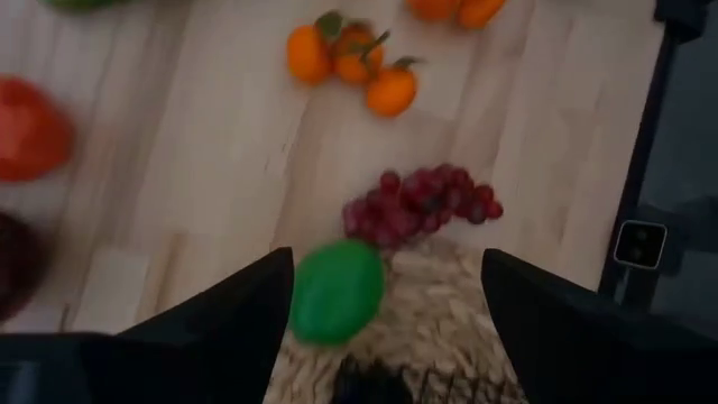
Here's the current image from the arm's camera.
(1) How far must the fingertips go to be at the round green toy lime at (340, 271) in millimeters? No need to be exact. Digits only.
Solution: 155
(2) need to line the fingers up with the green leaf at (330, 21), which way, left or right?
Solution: left
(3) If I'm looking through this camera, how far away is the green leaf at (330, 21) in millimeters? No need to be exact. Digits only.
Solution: 284
